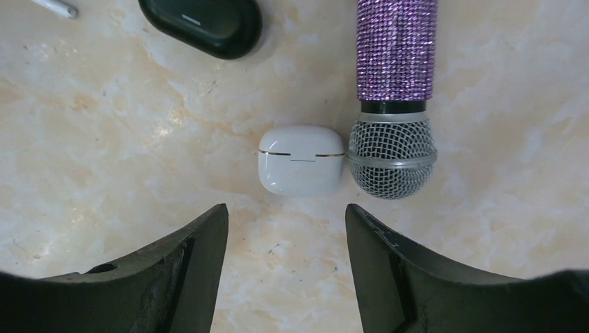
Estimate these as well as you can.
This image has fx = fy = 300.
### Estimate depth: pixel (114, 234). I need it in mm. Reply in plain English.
Its depth is about 214 mm.

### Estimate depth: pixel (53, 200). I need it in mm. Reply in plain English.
Its depth is about 204 mm.

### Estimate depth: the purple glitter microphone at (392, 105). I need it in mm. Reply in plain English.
Its depth is about 154 mm.

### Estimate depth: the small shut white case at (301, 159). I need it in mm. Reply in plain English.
Its depth is about 178 mm.

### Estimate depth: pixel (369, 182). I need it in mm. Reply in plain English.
Its depth is about 168 mm.

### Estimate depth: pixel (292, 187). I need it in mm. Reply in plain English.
Its depth is about 185 mm.

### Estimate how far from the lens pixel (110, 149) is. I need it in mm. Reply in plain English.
It's roughly 196 mm from the lens.

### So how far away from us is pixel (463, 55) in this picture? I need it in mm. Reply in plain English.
About 188 mm.

